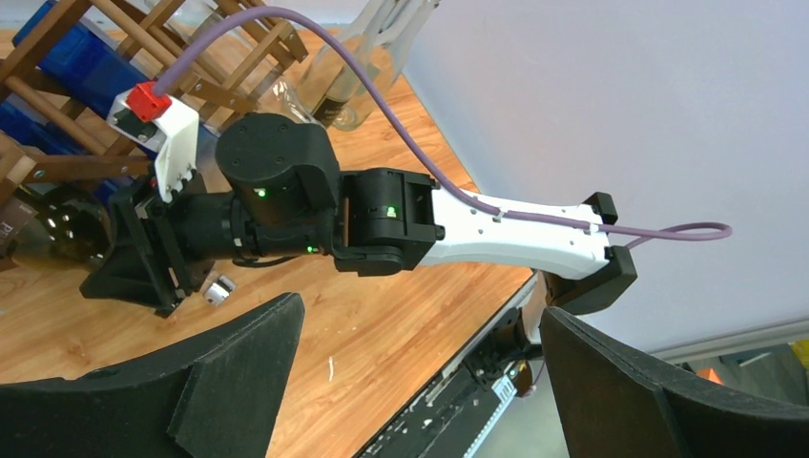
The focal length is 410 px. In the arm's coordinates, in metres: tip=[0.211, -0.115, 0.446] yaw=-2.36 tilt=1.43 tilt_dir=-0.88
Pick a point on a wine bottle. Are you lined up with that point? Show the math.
Wine bottle: pixel (54, 221)
Spot straight below the gripper: (196, 407)
Error right in the picture ~ -0.162 m
Error up in the picture ~ 0.108 m
Picture right, in the arm's axes = (cos(yaw), sin(yaw)) = (cos(-2.36), sin(-2.36)) = (-0.710, -0.704)
Picture up, in the arm's axes = (-sin(yaw), cos(yaw)) = (0.704, -0.710)
Move = error right * picture right + error up * picture up = -0.162 * (-0.710, -0.704) + 0.108 * (0.704, -0.710) = (0.191, 0.037) m
New position = tip + move = (0.211, -0.115) + (0.191, 0.037) = (0.402, -0.078) m
Length of the move = sqrt(0.191**2 + 0.037**2) = 0.195 m
Lined up (within 0.02 m)? 0.195 >= 0.02, so no
